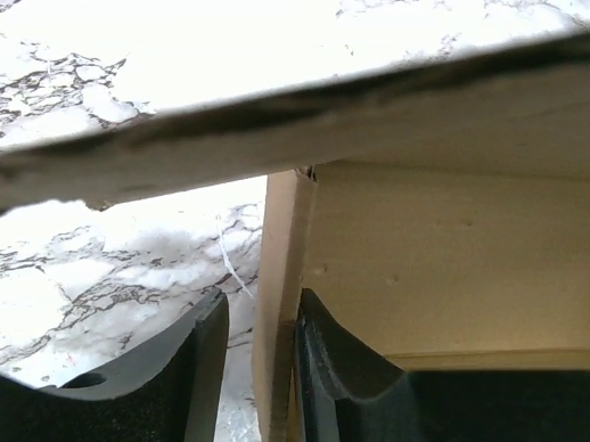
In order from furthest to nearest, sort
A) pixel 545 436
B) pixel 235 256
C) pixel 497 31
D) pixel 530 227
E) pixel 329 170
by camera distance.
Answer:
pixel 497 31
pixel 235 256
pixel 530 227
pixel 329 170
pixel 545 436

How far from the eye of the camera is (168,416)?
68mm

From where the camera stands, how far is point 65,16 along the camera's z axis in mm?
212

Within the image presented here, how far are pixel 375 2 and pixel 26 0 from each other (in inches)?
8.03

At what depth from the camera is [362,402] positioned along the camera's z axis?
42 mm

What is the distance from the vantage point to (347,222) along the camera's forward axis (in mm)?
166

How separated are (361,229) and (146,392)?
117 mm

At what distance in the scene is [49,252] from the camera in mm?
181

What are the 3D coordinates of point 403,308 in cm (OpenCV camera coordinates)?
(4.5, 3.6, 18.4)

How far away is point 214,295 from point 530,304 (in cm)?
14.6

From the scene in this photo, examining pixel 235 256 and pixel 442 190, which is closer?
pixel 442 190

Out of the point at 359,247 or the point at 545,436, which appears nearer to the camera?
the point at 545,436

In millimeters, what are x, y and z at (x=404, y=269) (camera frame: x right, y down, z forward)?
(44, 19, 179)

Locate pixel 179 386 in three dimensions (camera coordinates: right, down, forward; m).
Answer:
(-0.020, 0.029, 0.077)

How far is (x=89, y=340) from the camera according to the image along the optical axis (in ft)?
0.582

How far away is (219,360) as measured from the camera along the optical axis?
0.413ft

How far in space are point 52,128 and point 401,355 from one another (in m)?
0.183

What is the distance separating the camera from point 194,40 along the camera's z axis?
0.237 m

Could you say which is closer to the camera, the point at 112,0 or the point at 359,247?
the point at 359,247

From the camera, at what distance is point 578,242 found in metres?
0.197

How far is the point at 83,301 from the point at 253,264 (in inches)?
3.02

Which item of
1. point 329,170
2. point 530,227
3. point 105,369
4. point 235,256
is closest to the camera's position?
point 105,369

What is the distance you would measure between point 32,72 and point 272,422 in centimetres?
18.2
